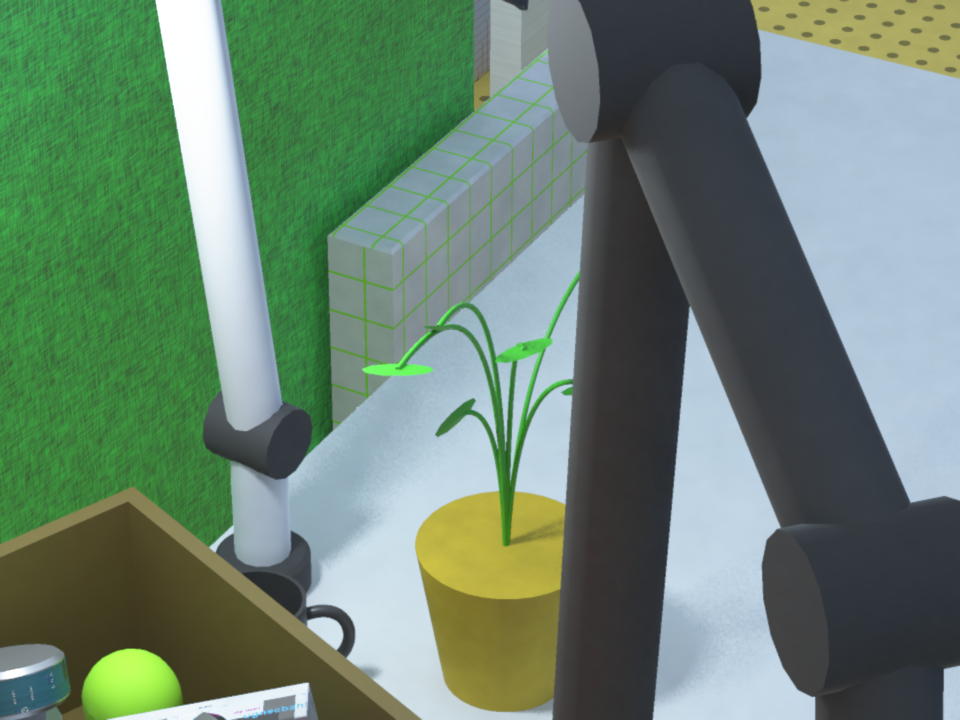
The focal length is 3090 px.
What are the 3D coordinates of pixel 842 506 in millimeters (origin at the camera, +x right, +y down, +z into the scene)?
(182, 73, 1548)

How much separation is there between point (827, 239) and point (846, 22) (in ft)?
6.431

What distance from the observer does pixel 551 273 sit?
289.9cm

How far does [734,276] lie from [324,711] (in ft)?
2.222

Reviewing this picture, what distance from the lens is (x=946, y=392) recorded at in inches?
107.52

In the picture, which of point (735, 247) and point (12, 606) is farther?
point (12, 606)

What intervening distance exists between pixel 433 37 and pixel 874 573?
78.50 inches

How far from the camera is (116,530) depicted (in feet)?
7.548

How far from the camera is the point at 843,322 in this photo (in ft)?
9.279

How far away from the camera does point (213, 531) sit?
329.8 cm

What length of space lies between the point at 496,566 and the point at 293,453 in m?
0.202

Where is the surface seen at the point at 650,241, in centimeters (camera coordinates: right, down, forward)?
(9.5, -6.6, 172.4)

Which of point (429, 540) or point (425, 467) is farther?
point (425, 467)

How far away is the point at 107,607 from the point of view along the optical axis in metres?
2.330

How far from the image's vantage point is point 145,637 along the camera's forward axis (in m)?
2.354

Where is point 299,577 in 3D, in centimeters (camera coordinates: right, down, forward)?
(-14.4, 17.3, 245.9)

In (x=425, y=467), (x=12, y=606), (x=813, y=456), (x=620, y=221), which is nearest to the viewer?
(x=813, y=456)

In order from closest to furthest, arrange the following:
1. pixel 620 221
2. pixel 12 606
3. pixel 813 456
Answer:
pixel 813 456, pixel 620 221, pixel 12 606

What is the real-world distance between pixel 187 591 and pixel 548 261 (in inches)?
29.66

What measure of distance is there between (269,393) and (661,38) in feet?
2.601

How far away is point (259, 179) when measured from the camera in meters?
3.181

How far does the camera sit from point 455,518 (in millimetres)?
2359
